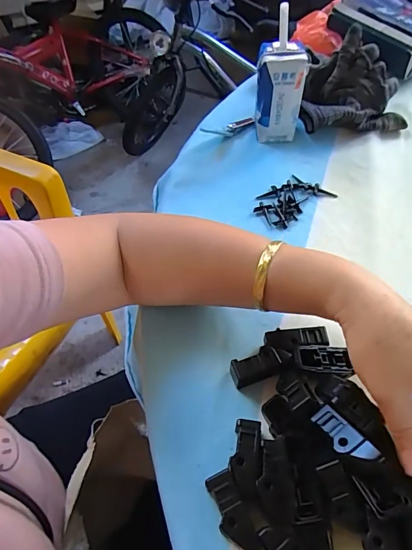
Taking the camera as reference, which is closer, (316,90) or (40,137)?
(316,90)

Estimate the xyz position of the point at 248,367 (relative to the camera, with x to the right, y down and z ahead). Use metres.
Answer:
(0.033, 0.072, 0.306)

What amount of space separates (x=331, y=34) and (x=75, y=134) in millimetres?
1598

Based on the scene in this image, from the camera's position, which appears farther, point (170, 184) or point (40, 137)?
point (40, 137)

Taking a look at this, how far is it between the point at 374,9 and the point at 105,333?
105.1 centimetres

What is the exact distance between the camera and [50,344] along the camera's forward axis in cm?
82.4

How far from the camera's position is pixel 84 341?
1253mm

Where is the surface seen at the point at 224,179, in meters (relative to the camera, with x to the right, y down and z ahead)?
(0.021, -0.110, 0.457)

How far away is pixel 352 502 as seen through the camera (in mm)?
246

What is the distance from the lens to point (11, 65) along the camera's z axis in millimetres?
1588

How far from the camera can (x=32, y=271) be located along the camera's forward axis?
0.259m

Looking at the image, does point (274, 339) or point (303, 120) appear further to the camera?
point (303, 120)

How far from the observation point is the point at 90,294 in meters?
0.315

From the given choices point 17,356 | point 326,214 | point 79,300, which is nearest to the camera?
point 79,300

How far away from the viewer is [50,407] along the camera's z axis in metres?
0.594

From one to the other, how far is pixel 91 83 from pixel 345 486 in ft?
6.221

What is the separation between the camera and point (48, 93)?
208.3 centimetres

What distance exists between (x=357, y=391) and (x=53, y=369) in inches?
43.24

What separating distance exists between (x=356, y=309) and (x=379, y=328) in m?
0.018

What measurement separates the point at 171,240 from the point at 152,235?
16 millimetres

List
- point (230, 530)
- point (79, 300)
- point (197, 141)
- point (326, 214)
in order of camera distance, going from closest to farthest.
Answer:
point (230, 530) → point (79, 300) → point (326, 214) → point (197, 141)

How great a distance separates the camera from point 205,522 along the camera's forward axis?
0.265m

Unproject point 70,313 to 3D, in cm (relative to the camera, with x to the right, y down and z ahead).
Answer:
(-11.0, 3.2, 32.2)
